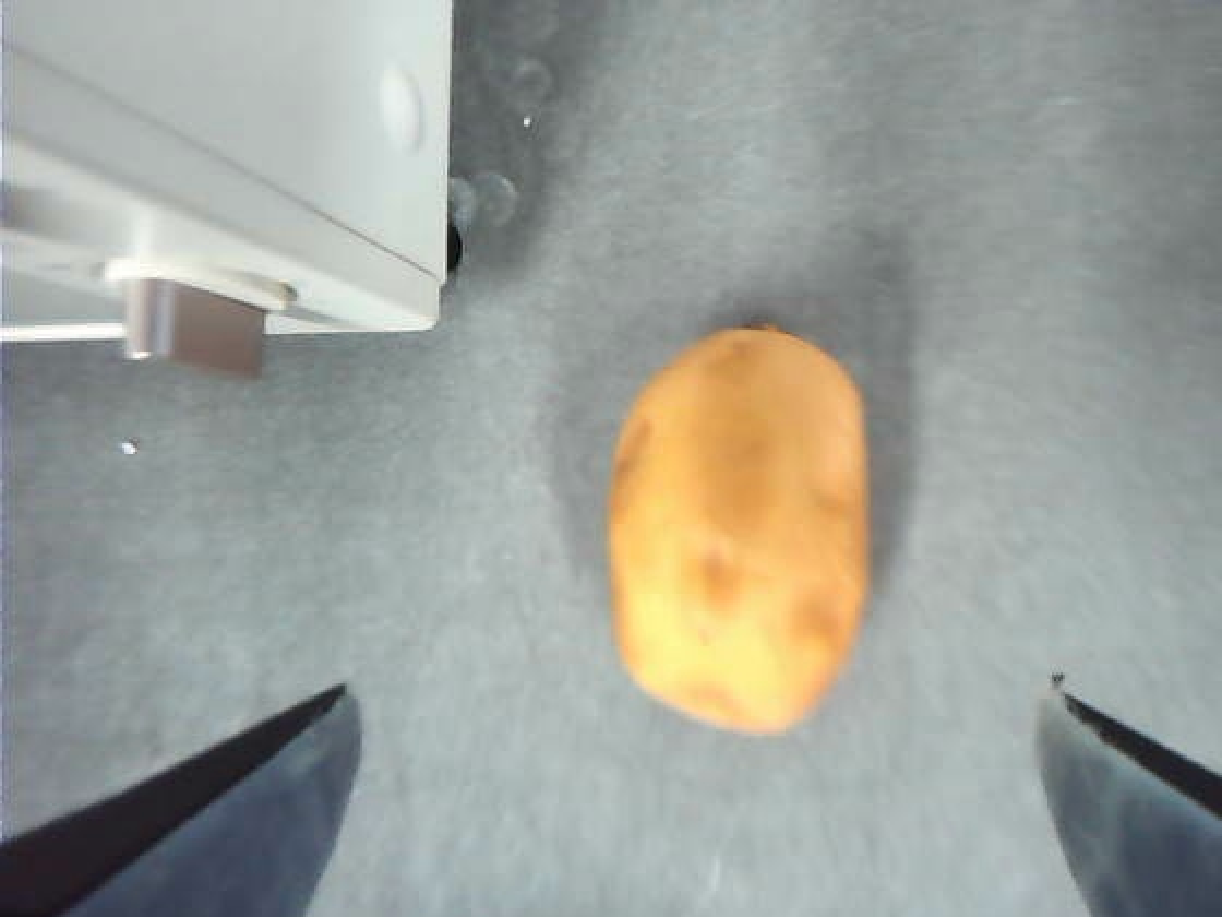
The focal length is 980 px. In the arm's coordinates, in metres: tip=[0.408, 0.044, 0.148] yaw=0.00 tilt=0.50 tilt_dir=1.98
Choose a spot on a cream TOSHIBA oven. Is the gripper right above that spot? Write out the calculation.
Cream TOSHIBA oven: at (221, 153)
Going straight down, the gripper lands at: (794, 672)
Offset right in the picture ~ -0.091 m
Offset up in the picture ~ 0.090 m
Picture right, in the arm's axes = (cos(yaw), sin(yaw)) = (cos(0.00), sin(0.00)) = (1.000, 0.000)
Picture up, in the arm's axes = (-sin(yaw), cos(yaw)) = (0.000, 1.000)
Move = offset right * picture right + offset up * picture up = -0.091 * (1.000, 0.000) + 0.090 * (0.000, 1.000) = (-0.091, 0.090) m
Goal = tip + move = (0.408, 0.044) + (-0.091, 0.090) = (0.317, 0.134) m
Length of the move = sqrt((-0.091)**2 + 0.090**2) = 0.128 m
Lined up (within 0.02 m)? 0.128 >= 0.02, so no
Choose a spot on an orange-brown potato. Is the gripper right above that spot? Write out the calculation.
Orange-brown potato: at (740, 527)
Going straight down, the gripper lands at: (794, 672)
Offset right in the picture ~ -0.012 m
Offset up in the picture ~ 0.032 m
Picture right, in the arm's axes = (cos(yaw), sin(yaw)) = (cos(0.00), sin(0.00)) = (1.000, 0.000)
Picture up, in the arm's axes = (-sin(yaw), cos(yaw)) = (0.000, 1.000)
Move = offset right * picture right + offset up * picture up = -0.012 * (1.000, 0.000) + 0.032 * (0.000, 1.000) = (-0.012, 0.032) m
Goal = tip + move = (0.408, 0.044) + (-0.012, 0.032) = (0.396, 0.076) m
Length of the move = sqrt((-0.012)**2 + 0.032**2) = 0.034 m
Lined up (within 0.02 m)? 0.034 >= 0.02, so no
